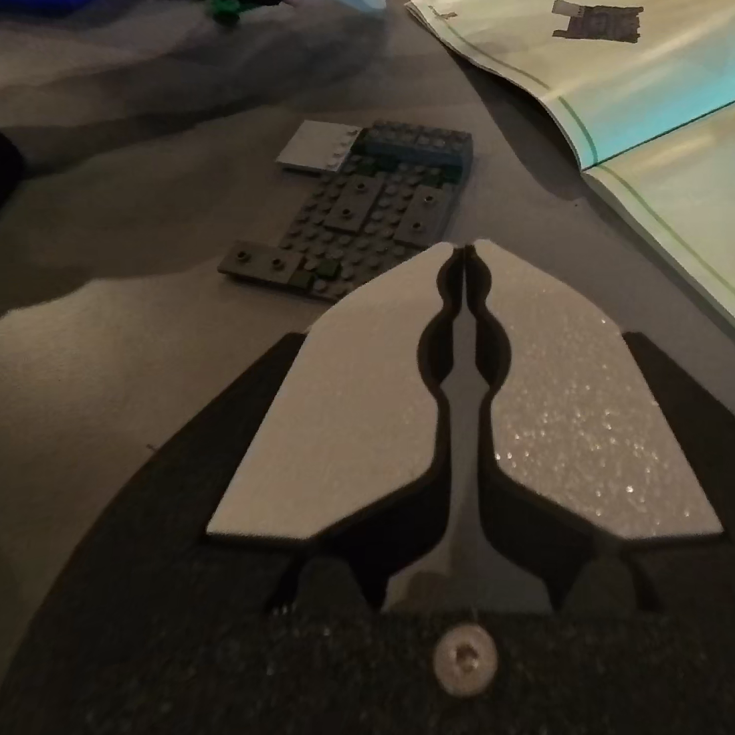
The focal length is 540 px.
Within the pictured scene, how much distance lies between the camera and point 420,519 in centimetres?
7.5

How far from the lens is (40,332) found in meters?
0.24

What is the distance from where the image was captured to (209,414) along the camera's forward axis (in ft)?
0.29

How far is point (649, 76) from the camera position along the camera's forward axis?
8.44 inches

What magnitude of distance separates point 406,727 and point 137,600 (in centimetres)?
3.3

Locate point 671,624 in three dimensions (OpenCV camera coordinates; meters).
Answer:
(0.030, 0.024, 0.052)

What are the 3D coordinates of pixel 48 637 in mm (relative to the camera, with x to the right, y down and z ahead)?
(-31, 26, 67)

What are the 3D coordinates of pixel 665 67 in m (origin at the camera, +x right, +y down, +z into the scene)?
(0.141, -0.142, 0.215)

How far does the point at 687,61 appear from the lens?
21.4cm

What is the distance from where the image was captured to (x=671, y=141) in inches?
8.38

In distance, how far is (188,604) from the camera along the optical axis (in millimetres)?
67

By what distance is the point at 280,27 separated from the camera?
32.4 cm

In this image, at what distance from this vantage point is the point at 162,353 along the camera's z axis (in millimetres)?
222
